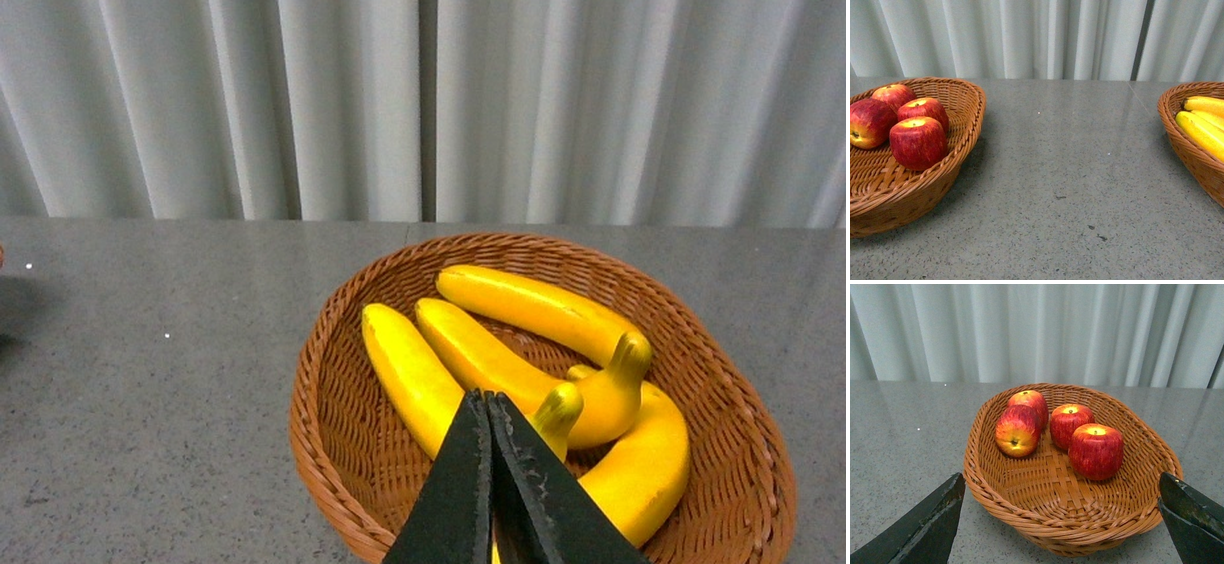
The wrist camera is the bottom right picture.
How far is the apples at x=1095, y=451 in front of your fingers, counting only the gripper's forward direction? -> 14.6 cm
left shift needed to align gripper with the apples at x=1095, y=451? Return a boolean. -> false
